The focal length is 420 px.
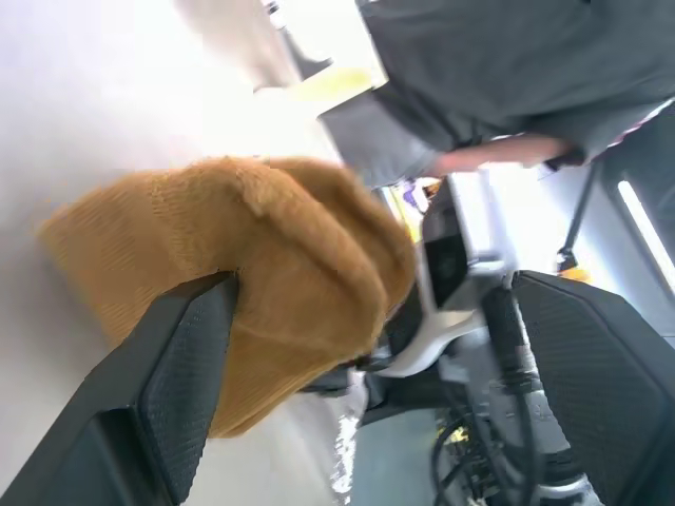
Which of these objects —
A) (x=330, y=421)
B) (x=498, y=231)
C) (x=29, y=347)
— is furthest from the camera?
(x=330, y=421)

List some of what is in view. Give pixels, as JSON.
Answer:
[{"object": "person", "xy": [505, 74]}]

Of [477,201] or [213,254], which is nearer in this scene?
[213,254]

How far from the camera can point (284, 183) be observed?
0.311 feet

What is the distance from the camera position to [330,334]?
0.347ft

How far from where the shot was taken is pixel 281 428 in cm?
18.4

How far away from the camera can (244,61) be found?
367mm

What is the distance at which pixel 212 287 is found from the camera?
0.087 m

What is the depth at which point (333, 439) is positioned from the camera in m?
0.229

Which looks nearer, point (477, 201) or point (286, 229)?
point (286, 229)

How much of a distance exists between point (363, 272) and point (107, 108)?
0.129 meters

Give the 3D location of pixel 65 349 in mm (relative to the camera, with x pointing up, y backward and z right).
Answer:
(-24, -102, -67)

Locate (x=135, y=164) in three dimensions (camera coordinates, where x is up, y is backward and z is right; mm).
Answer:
(34, -162, -79)

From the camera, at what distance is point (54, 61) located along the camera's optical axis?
0.144 meters

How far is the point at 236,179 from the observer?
9.4 cm

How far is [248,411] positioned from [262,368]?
1.5 centimetres

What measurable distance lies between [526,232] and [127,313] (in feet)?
0.385
